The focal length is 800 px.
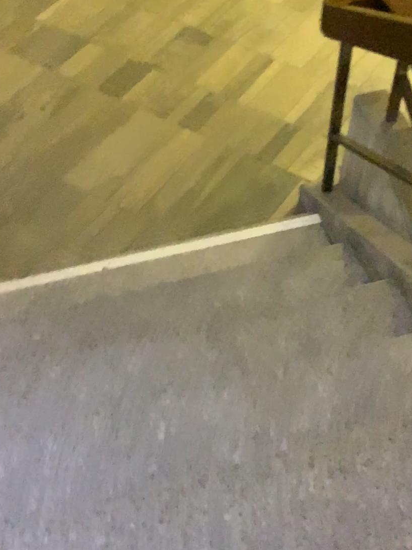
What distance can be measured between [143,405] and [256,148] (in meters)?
1.80

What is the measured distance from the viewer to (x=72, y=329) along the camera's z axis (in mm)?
2712

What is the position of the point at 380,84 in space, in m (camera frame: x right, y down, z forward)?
(0.80, -0.87, 3.63)

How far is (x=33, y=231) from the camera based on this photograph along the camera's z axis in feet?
11.1

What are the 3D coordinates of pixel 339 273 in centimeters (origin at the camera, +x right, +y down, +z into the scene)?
(47, -1, 280)

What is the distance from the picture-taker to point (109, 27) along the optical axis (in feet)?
14.4

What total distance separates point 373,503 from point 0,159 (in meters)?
2.57

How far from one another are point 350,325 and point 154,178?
1.45 m

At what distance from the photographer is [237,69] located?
13.6 ft

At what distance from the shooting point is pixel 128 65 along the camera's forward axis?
4.18 m

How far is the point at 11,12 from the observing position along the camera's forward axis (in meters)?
4.50

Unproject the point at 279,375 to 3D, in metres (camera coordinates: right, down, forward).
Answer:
(0.21, 0.29, 2.30)

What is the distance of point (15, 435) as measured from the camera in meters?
2.19

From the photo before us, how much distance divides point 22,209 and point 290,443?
1931mm

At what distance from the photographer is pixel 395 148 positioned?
121 inches

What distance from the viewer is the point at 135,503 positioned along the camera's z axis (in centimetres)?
188
